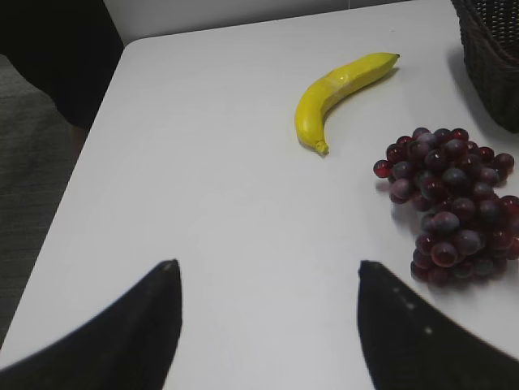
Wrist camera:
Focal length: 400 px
Q1. Suppose the picture were reflected as in a mirror. Where would the gripper sit relative to the banana, left or right?
A1. right

Q2. As the wrist camera sees it, which direction, right or left, brings the gripper toward contact with the banana?
A2. right

Q3. Which border of the image, left or right, is farther from the basket at (483, 46)?
A3. left

